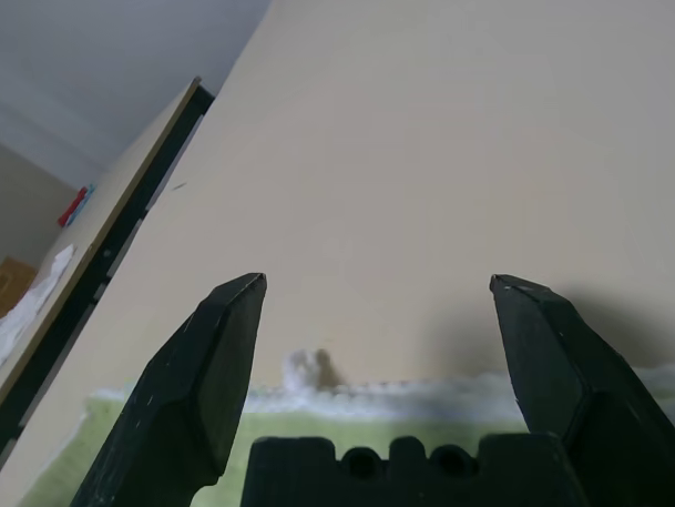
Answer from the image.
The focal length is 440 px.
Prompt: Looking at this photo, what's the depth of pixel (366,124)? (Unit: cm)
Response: It's 31.6 centimetres away.

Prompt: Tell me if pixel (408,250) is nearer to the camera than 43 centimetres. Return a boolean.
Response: true

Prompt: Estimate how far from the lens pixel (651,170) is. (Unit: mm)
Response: It's about 143 millimetres away.

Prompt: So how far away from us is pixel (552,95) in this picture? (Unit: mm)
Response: 196 millimetres or so.

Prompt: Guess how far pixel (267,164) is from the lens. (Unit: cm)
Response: Its depth is about 42.1 centimetres.

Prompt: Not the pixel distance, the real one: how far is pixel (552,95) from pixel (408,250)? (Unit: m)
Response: ~0.096 metres

